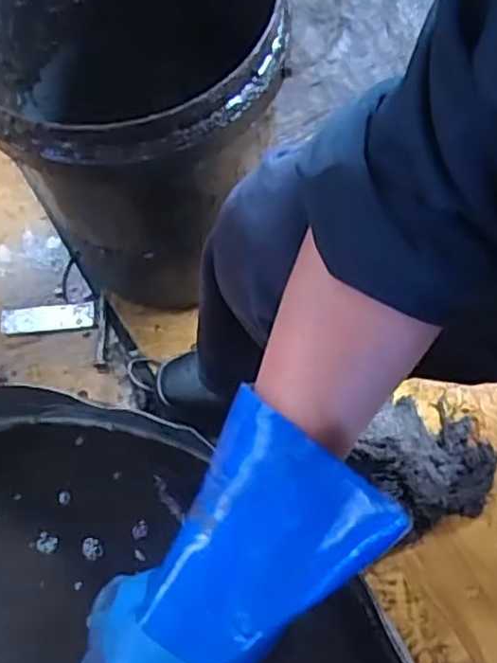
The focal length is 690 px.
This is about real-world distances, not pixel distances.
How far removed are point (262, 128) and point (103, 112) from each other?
0.222 meters

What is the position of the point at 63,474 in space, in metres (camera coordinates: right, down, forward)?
(-0.135, 0.105, 0.499)

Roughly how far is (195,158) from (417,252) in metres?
0.331

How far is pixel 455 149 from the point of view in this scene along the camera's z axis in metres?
0.285

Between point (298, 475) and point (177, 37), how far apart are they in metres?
0.578

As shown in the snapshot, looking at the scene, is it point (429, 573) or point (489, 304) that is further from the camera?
point (429, 573)

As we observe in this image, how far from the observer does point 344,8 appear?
906mm

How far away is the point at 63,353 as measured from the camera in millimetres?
848

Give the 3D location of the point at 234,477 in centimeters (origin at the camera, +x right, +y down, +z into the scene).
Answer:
(-0.7, 7.0, 32.3)

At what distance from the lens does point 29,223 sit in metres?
0.896

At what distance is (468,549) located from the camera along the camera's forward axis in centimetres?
72.6

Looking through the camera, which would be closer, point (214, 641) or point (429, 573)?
point (214, 641)

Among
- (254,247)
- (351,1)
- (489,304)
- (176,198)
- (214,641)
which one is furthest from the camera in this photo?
(351,1)

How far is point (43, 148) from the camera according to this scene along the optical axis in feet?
1.867

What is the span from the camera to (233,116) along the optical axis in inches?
22.97

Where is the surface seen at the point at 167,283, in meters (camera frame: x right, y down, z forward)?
(-0.093, -0.053, 0.795)

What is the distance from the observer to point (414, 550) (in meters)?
0.729

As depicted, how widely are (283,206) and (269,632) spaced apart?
0.223 metres

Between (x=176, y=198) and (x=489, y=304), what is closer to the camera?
(x=489, y=304)

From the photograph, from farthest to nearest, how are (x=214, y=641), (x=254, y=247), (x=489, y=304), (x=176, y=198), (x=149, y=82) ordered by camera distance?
(x=149, y=82), (x=176, y=198), (x=254, y=247), (x=489, y=304), (x=214, y=641)

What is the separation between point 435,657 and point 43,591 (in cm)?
43.1

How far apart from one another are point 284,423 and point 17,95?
554 millimetres

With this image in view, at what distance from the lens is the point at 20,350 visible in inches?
33.73
